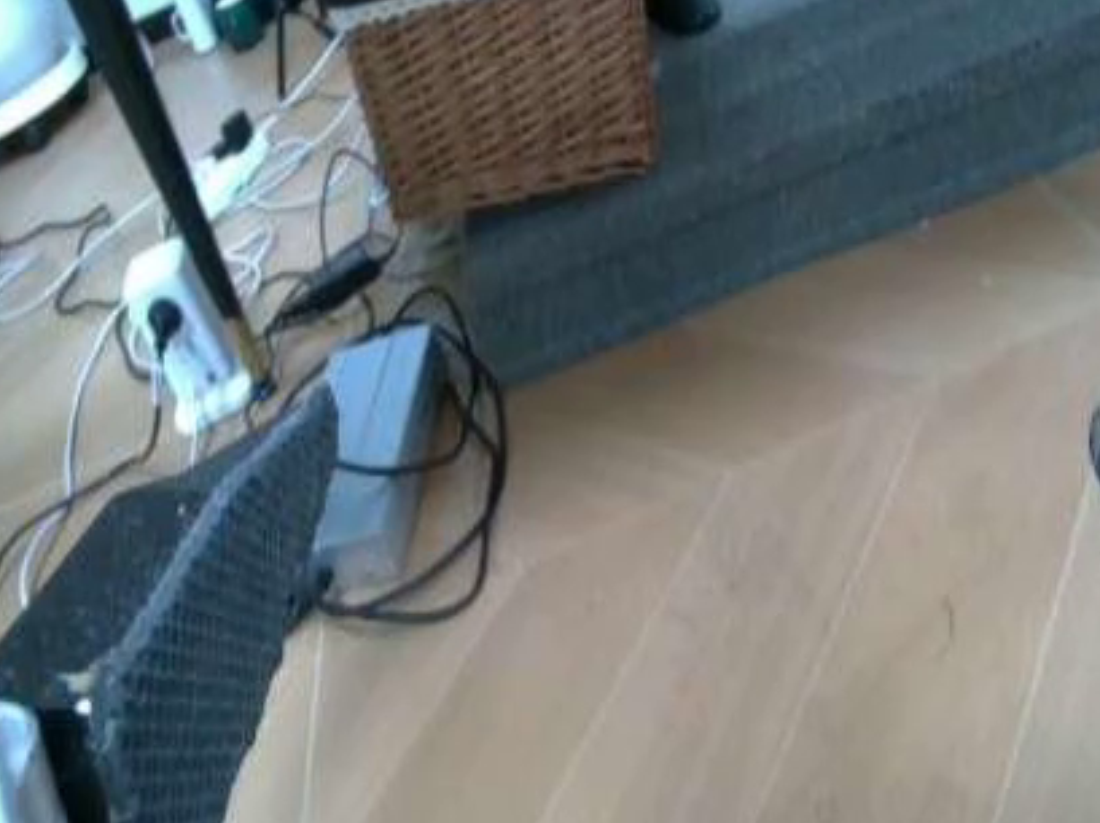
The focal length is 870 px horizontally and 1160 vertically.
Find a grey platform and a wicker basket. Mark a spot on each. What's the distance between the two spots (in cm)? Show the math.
Grey platform: at (880, 84), depth ≈ 90.9 cm
Wicker basket: at (504, 79), depth ≈ 86.5 cm
Gap in the image plane ≈ 38.8 cm
Depth gap = 90.9 - 86.5 = 4.4 cm
Straight-line distance = √(gap in the image plane² + depth gap²) = √(38.8² + 4.4²) = 39.0 cm
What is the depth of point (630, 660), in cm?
69.6
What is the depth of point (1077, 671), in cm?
58.7
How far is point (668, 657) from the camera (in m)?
0.69
